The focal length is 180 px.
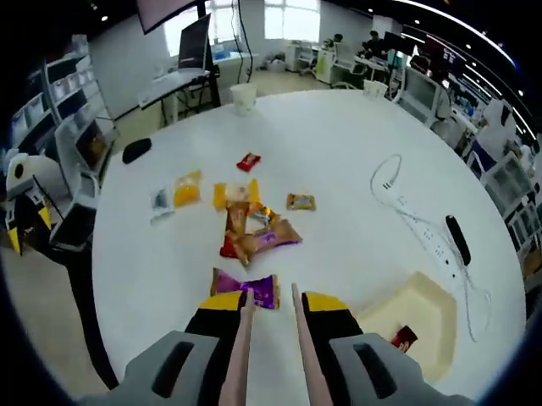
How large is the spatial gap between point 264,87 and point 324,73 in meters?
1.343

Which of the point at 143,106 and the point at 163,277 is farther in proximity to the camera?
the point at 143,106

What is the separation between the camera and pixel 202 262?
0.732ft

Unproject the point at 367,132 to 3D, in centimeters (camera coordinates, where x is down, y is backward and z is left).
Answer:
(-21.2, -41.3, -25.5)

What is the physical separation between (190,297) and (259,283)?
96 mm

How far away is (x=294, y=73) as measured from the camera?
11.216ft

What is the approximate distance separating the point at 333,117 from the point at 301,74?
411.7 cm

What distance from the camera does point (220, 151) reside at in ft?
1.159

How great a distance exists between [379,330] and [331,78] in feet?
12.924

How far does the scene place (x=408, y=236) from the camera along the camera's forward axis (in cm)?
24.0

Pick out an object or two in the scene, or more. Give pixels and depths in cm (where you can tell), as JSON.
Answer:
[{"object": "purple snack packet", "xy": [254, 289]}, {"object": "dark red packet", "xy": [405, 338]}, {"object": "white table", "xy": [340, 144], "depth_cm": 37.1}, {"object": "cream container", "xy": [419, 317]}, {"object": "paper cup", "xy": [243, 96], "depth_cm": 39.6}, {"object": "black mouse", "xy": [135, 150], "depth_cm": 35.7}]

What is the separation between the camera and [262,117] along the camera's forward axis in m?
0.438

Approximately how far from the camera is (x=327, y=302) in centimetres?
9.0

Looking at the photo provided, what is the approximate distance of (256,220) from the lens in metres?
0.260

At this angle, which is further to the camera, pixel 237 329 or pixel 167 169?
pixel 167 169

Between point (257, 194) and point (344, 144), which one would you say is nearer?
point (257, 194)

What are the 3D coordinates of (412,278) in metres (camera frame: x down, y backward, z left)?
(0.094, -0.178, -0.190)

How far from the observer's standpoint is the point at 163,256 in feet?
0.736
